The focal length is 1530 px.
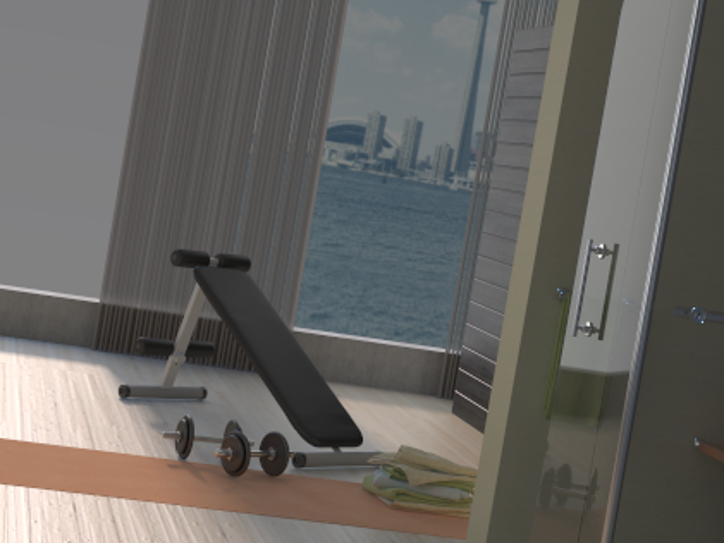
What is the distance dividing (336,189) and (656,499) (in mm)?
34978

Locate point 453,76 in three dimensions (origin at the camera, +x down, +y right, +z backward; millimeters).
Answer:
(-4919, 2290, -38306)

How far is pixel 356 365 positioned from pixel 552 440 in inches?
164

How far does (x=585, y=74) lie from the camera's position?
509 centimetres

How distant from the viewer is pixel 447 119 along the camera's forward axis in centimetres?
3834

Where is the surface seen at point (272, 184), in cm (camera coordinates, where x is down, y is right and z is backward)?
(-49, -51, -862)

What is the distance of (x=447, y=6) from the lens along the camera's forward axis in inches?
1508

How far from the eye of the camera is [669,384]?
435 cm

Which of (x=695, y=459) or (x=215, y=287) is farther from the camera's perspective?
(x=215, y=287)

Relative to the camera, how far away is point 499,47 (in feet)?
29.0

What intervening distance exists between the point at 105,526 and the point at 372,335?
112 ft

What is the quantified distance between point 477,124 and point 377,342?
1166 inches

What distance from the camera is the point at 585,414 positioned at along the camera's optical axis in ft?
15.1

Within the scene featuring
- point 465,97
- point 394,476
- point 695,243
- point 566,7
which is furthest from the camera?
point 465,97

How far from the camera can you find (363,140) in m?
39.0

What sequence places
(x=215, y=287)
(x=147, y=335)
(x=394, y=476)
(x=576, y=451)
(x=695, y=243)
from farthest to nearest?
(x=147, y=335), (x=215, y=287), (x=394, y=476), (x=576, y=451), (x=695, y=243)

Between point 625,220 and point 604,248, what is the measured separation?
0.14m

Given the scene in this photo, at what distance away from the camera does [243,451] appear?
5.83 metres

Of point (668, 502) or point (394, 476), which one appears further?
point (394, 476)

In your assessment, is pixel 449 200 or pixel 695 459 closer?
pixel 695 459

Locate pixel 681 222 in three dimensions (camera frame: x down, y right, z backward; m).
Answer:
(-0.14, 0.89, -4.31)

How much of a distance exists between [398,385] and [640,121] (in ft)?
15.3

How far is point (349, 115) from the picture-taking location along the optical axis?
39075 millimetres
